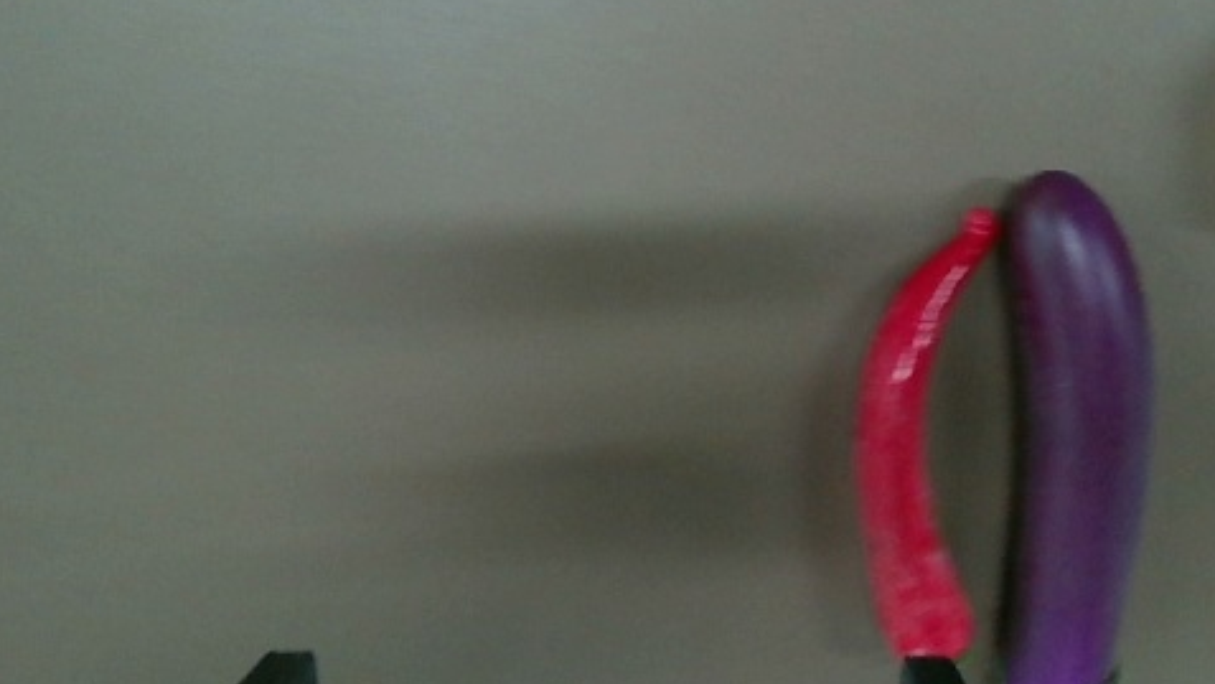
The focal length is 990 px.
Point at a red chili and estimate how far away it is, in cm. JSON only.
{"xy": [923, 603], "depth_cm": 33.4}
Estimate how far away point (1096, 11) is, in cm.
31.4
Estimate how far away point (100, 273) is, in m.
0.30
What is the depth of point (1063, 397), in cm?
31.5
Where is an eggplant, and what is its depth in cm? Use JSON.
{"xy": [1068, 268], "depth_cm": 30.7}
